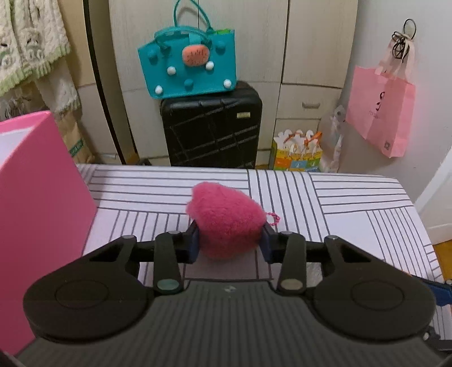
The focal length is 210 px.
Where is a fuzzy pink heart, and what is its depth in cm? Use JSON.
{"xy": [226, 223], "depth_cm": 13.0}
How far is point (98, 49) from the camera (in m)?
0.738
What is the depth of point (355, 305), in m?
0.044
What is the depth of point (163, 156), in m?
1.043
